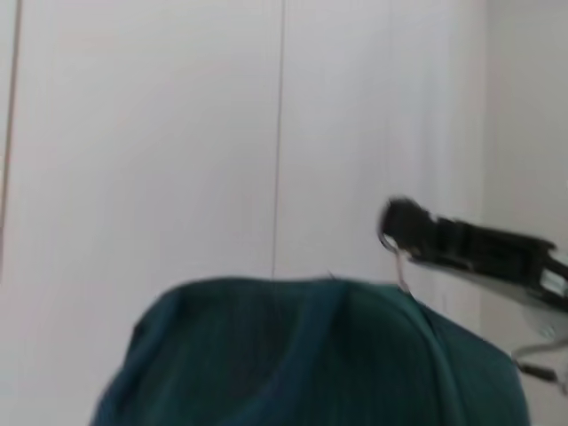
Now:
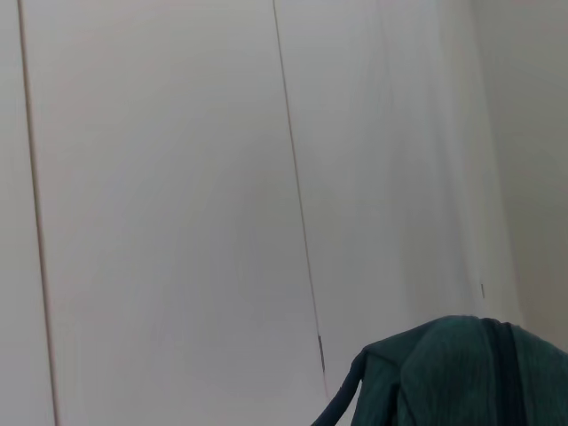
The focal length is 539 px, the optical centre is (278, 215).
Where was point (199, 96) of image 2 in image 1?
[194, 44]
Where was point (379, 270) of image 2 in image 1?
[344, 253]
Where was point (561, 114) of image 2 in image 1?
[553, 143]
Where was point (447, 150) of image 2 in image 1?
[435, 155]
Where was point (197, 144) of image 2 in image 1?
[184, 90]
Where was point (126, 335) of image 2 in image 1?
[79, 255]
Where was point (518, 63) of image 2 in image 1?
[522, 86]
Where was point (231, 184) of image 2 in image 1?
[210, 136]
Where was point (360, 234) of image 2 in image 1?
[331, 215]
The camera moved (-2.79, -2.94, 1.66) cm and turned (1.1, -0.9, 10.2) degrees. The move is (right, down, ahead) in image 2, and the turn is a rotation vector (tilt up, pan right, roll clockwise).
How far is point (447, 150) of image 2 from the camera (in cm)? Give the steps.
In image 1: (435, 155)
Lens distortion: small
Without the rotation = (435, 155) rotated by (-1.1, 0.9, -10.2) degrees = (432, 138)
Disparity in x = 432 - 447 = -15 px
Pixels from centre = 432 - 278 = 154 px
Depth = (focal length × move right - pixels from centre × move ahead) / disparity = (539 × (-2.79) - 154 × 1.66) / (-15) = (-1503.81 - 255.64) / (-15) = -1759.45 / (-15) = 117.3 cm
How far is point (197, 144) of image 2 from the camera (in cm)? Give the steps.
In image 1: (184, 90)
Lens distortion: small
Without the rotation = (184, 90) rotated by (-1.1, 0.9, -10.2) degrees = (173, 119)
Disparity in y = 119 - 144 = -25 px
Pixels from centre = 119 - 215 = -96 px
Depth = (focal length × move down - pixels from centre × move ahead) / disparity = (539 × (-2.94) - (-96) × 1.66) / (-25) = (-1584.66 - (-159.36)) / (-25) = -1425.3 / (-25) = 57.0 cm
